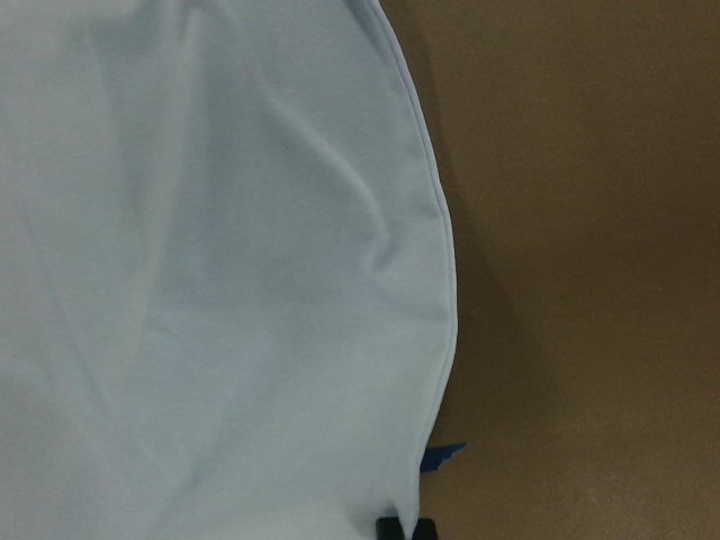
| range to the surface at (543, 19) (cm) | 22 |
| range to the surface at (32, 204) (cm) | 25 |
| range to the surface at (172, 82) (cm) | 24 |
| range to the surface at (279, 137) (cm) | 23 |
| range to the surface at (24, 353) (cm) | 25 |
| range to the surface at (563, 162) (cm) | 22 |
